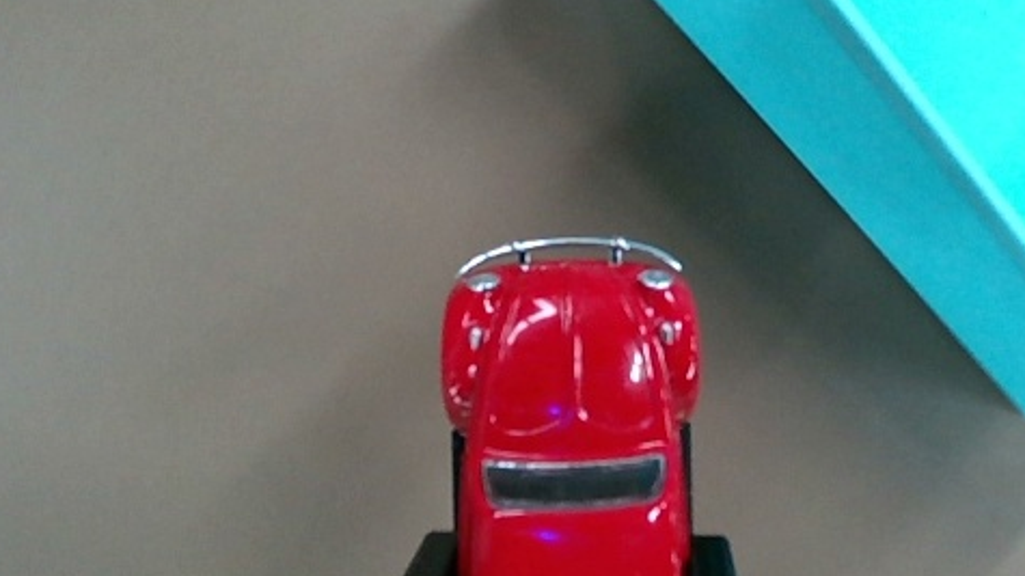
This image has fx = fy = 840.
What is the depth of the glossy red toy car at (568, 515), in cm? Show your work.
Actual size ≈ 3.7 cm
Edges: (458, 515), (689, 515)
Size in the image = 689 - 458 = 231 px
Depth = focal length · actual size / size in the image = 840 · 3.7 / 231 = 13.5 cm
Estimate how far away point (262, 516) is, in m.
0.255
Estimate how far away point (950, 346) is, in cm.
35.1
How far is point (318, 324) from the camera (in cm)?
25.2
